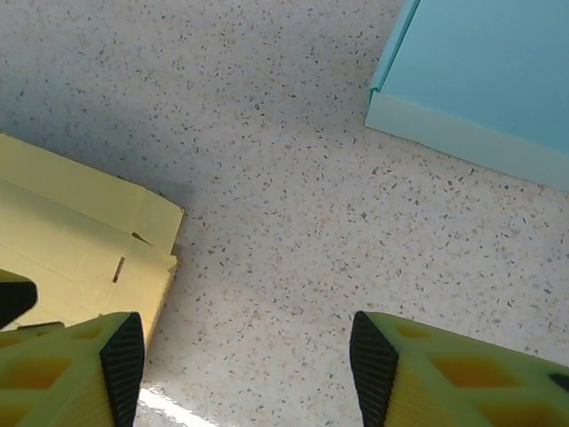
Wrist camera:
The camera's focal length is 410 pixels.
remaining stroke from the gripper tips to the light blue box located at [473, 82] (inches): 6.6
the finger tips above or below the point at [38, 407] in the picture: above
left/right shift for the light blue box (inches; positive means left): -5.2
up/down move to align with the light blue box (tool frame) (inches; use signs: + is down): -0.7
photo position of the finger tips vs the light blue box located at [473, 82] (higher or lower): lower
